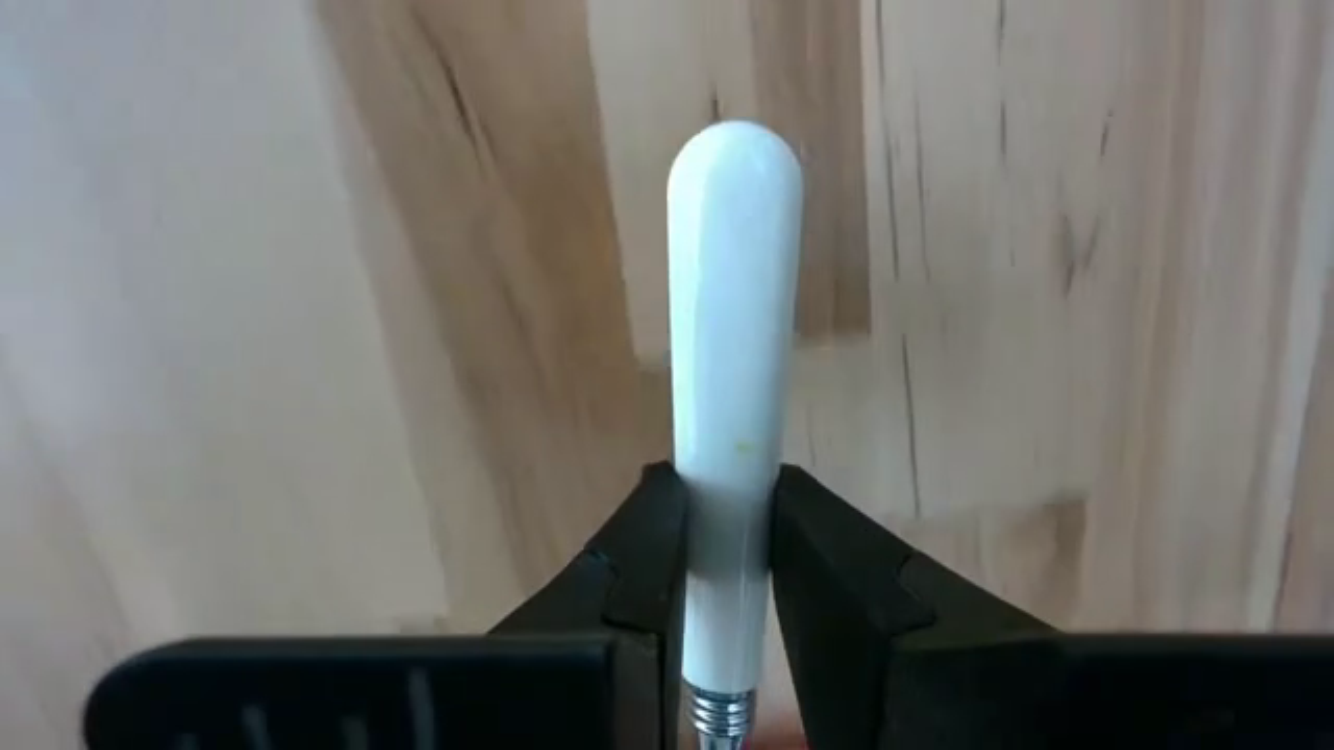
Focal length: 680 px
The white handle width (cm)? Answer in a sentence.

The white handle is roughly 1.5 centimetres across.

How much length does the white handle have (cm)? Answer in a sentence.

The object referred to as the white handle is roughly 8.4 centimetres long.

